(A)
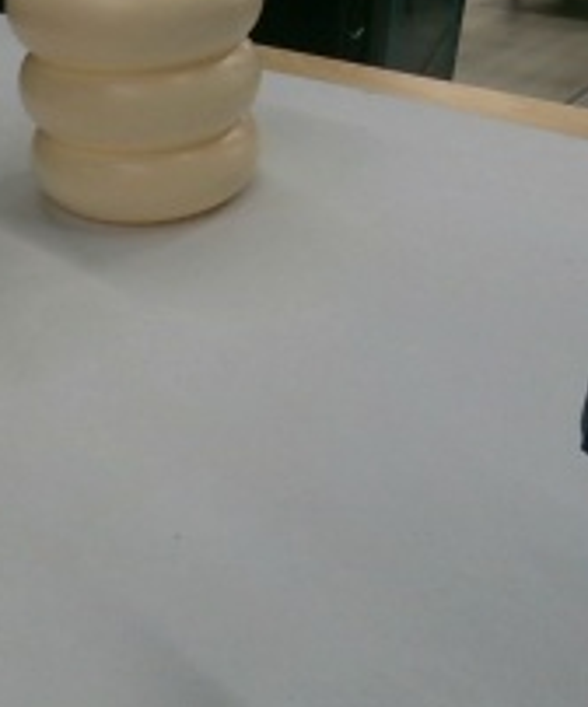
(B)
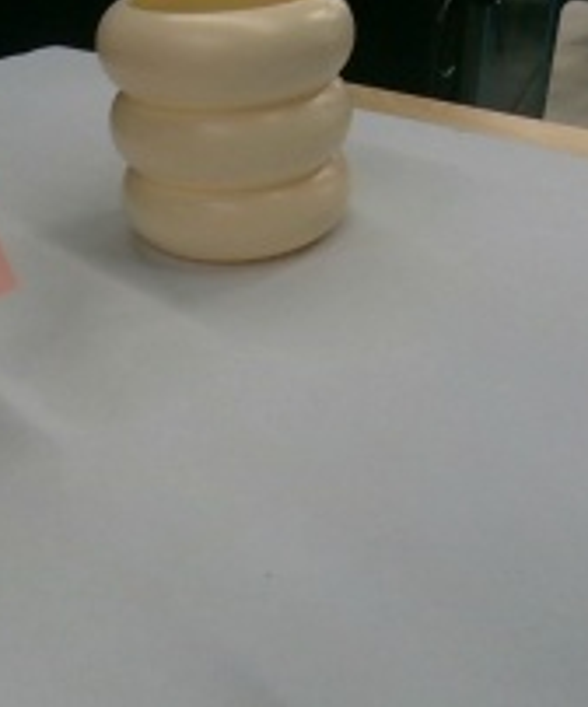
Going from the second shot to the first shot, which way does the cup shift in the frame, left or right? left
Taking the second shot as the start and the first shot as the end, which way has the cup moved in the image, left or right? left
